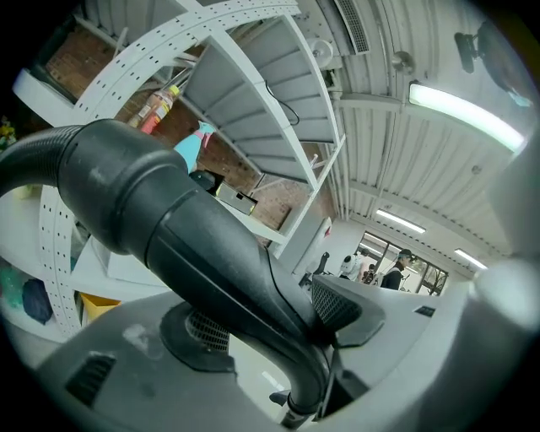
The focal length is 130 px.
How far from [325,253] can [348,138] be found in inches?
126.26

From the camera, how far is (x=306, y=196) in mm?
2220

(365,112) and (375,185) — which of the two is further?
(375,185)

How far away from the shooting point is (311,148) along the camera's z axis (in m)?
1.80

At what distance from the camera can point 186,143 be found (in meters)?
0.30

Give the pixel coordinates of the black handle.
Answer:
(176, 229)

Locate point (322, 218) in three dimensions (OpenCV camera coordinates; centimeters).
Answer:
(66.4, 3.3, 161.7)

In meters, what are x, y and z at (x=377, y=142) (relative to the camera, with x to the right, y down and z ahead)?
(1.592, -1.115, 1.444)

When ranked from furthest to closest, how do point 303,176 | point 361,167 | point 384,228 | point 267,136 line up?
1. point 384,228
2. point 361,167
3. point 303,176
4. point 267,136

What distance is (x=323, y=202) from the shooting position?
2.97 meters

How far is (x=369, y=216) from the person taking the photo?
3522 millimetres

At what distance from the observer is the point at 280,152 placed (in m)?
0.73

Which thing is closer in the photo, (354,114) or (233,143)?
(233,143)

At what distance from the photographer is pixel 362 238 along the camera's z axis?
3.74 metres

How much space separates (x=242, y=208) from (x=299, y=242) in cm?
127.9

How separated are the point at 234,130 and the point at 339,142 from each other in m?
0.80

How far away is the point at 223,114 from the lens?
585mm

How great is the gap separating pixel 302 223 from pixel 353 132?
5.356 feet
